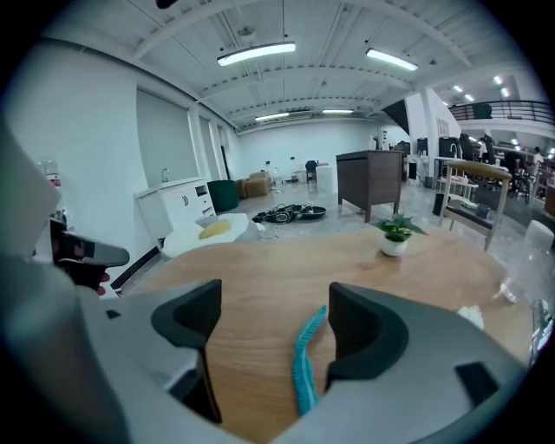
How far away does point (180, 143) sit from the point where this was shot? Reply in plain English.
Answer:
Estimated at 2.06 metres.
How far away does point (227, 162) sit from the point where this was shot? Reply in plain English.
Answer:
Estimated at 4.28 metres.
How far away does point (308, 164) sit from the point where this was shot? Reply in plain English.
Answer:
Estimated at 4.52 metres.
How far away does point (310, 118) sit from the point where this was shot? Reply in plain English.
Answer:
Estimated at 4.29 metres.
